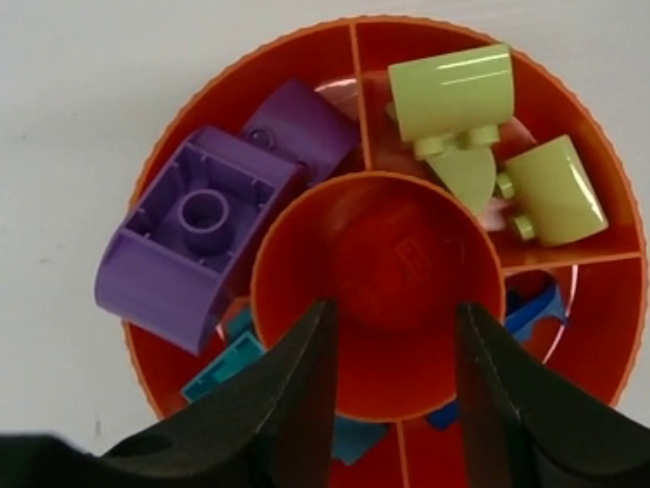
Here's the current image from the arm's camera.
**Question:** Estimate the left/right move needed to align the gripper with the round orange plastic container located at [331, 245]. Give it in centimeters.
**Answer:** It comes to 2 cm left.

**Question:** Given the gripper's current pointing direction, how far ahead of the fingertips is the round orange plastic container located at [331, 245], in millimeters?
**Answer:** 64 mm from the fingertips.

